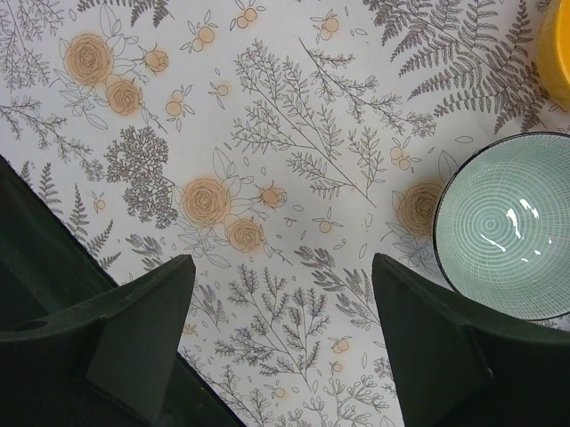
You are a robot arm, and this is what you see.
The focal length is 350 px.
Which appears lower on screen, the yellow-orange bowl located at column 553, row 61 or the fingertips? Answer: the fingertips
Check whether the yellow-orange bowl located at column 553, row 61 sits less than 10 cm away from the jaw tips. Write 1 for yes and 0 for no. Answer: 0
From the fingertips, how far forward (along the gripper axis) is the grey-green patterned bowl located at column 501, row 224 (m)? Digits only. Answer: 0.074
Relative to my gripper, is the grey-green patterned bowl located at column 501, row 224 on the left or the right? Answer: right
